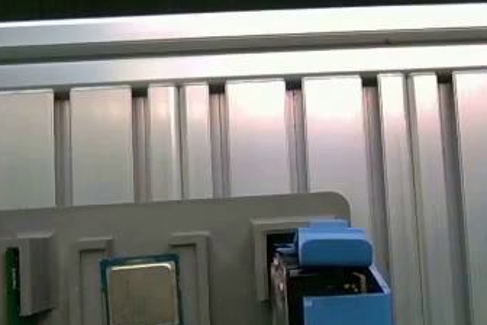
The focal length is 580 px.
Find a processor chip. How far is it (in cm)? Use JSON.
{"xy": [139, 283], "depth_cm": 26.3}
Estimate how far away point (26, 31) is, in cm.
28.9
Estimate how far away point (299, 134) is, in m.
0.295
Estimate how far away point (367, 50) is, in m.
0.297
